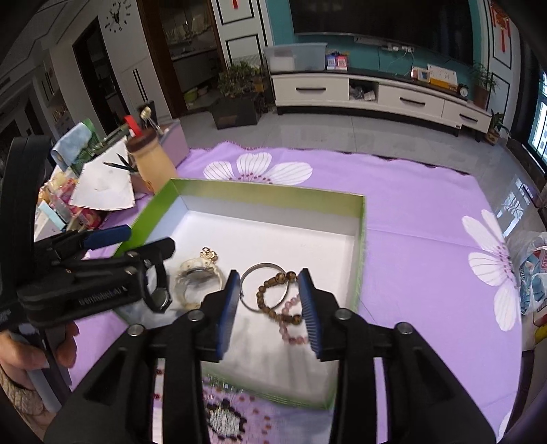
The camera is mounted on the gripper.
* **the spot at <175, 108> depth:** 221.1 centimetres.
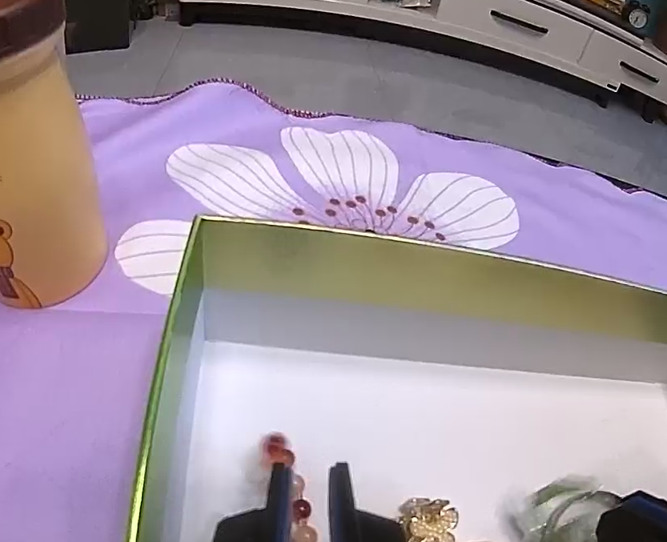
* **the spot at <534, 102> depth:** 162.4 centimetres.
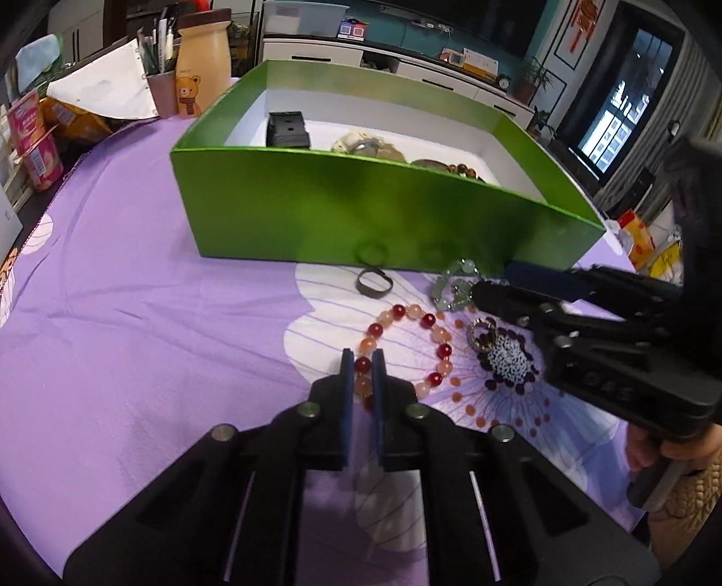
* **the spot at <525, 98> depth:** 164.4 centimetres.
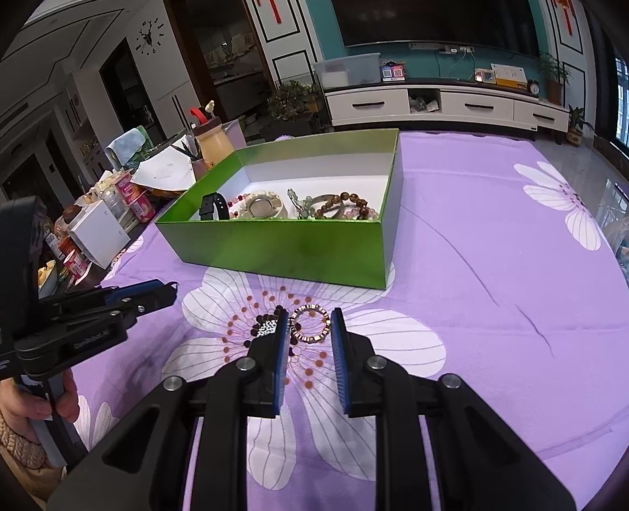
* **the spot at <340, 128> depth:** 175.3 centimetres.
